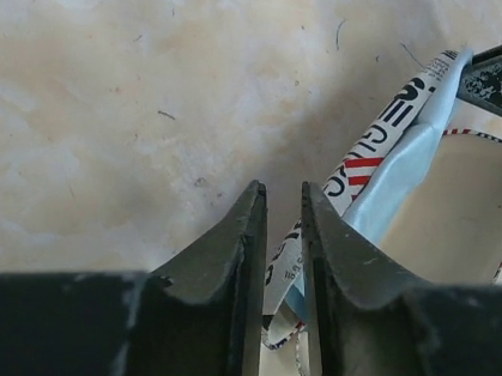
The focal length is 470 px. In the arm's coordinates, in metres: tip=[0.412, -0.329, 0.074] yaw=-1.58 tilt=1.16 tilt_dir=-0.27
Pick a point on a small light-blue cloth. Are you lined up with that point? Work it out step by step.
Small light-blue cloth: pixel (401, 173)
Where the gripper would land if lowered straight down: (219, 205)
Error right in the image ~ 0.056 m
Error up in the image ~ 0.012 m
Image right, in the arm's axes = (cos(yaw), sin(yaw)) = (cos(-1.58), sin(-1.58)) = (-0.009, -1.000)
Image up, in the arm's axes = (-sin(yaw), cos(yaw)) = (1.000, -0.009)
Move = error right * image right + error up * image up = 0.056 * (-0.009, -1.000) + 0.012 * (1.000, -0.009) = (0.011, -0.056) m
Target = tip + move = (0.412, -0.329) + (0.011, -0.056) = (0.423, -0.385) m
Distance to move = sqrt(0.011**2 + (-0.056)**2) = 0.057 m
Lined up (within 0.02 m)? 0.057 >= 0.02, so no
